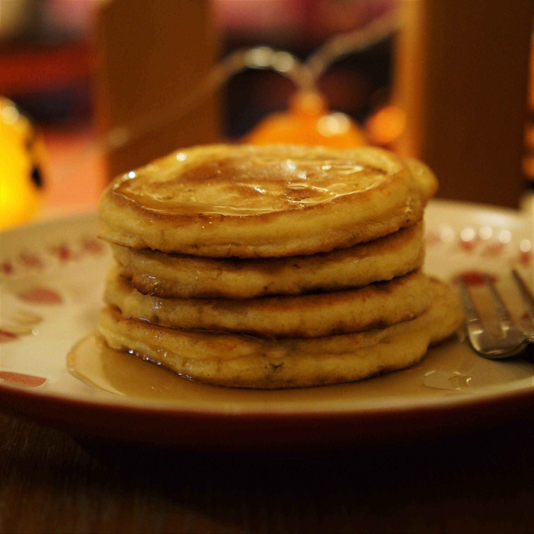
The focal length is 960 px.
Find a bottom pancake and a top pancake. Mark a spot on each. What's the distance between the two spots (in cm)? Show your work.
Bottom pancake: at (285, 354), depth ≈ 26.8 cm
Top pancake: at (265, 200), depth ≈ 27.5 cm
Offset in the image plane ≈ 4.4 cm
Depth offset = 27.5 - 26.8 = 0.7 cm
Straight-line distance = √(offset in the image plane² + depth offset²) = √(4.4² + 0.7²) = 4.5 cm
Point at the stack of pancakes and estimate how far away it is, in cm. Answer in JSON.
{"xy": [272, 265], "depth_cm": 26.5}
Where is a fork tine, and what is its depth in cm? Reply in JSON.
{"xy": [499, 304], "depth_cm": 31.1}
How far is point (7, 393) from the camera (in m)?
0.225
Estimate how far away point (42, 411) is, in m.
0.221
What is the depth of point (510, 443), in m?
0.243
